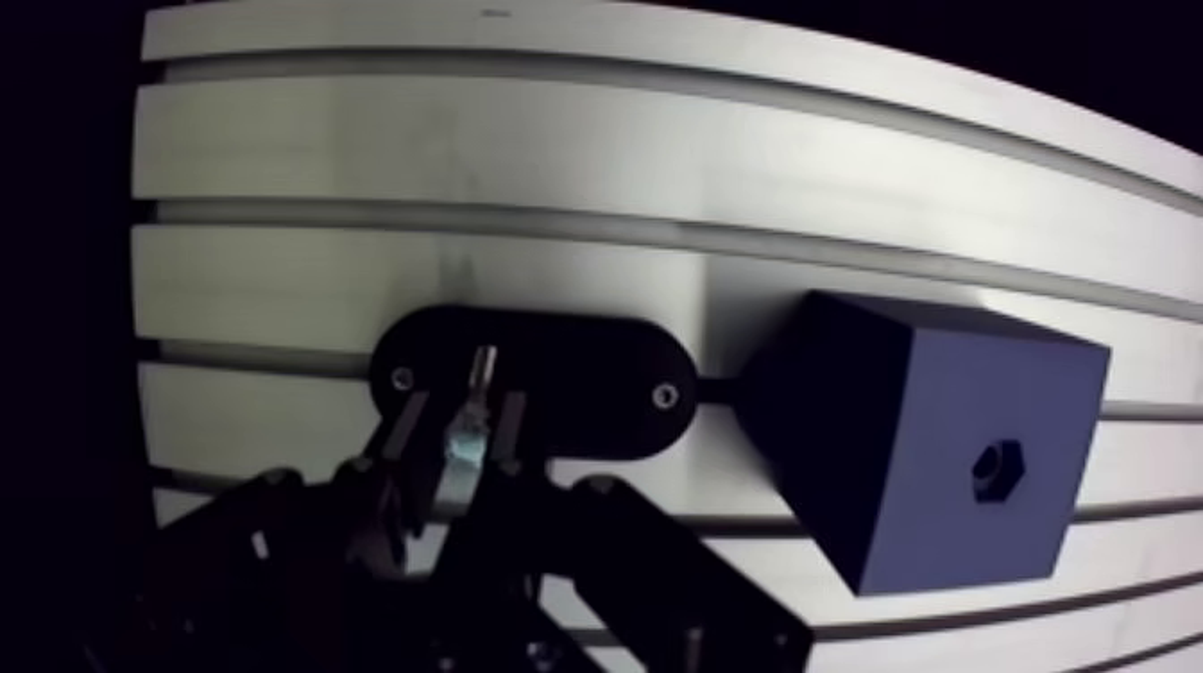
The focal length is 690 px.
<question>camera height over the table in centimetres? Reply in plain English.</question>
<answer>The lens's height over the table is 21.5 cm.</answer>
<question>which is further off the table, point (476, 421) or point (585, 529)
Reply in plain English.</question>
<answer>Of point (476, 421) and point (585, 529), point (585, 529) is higher.</answer>
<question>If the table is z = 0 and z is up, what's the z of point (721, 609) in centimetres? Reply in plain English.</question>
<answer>Point (721, 609) is 12.8 cm above the table.</answer>
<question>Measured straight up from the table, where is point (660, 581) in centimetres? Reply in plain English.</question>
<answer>Relative to the table, the height of point (660, 581) is 11.9 cm.</answer>
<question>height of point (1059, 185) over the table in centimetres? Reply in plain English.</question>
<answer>Measured up from the table, point (1059, 185) is at 0.0 cm.</answer>
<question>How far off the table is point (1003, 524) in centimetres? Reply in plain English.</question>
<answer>Point (1003, 524) is 7.0 cm above the table.</answer>
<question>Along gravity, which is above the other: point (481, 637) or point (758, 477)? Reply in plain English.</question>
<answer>The one that's higher is point (481, 637).</answer>
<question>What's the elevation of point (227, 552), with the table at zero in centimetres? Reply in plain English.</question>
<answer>Point (227, 552) is 11.2 cm above the table.</answer>
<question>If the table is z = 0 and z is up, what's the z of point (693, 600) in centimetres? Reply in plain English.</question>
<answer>Point (693, 600) is 12.6 cm above the table.</answer>
